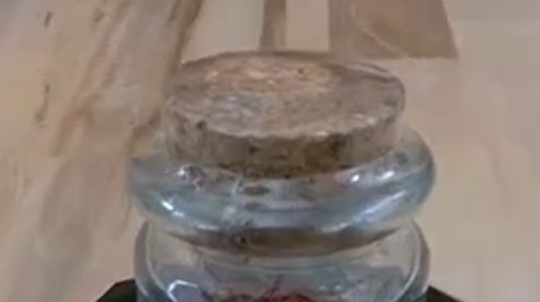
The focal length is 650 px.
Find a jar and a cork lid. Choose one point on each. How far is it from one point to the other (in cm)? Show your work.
Jar: pixel (281, 170), depth ≈ 7.4 cm
Cork lid: pixel (281, 113), depth ≈ 7.8 cm
Gap across the image ≈ 0.7 cm
Depth gap = 7.8 - 7.4 = 0.4 cm
Total distance = √(gap across the image² + depth gap²) = √(0.7² + 0.4²) = 0.8 cm
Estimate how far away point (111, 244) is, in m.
0.170
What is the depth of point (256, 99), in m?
0.082
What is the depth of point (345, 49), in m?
0.242
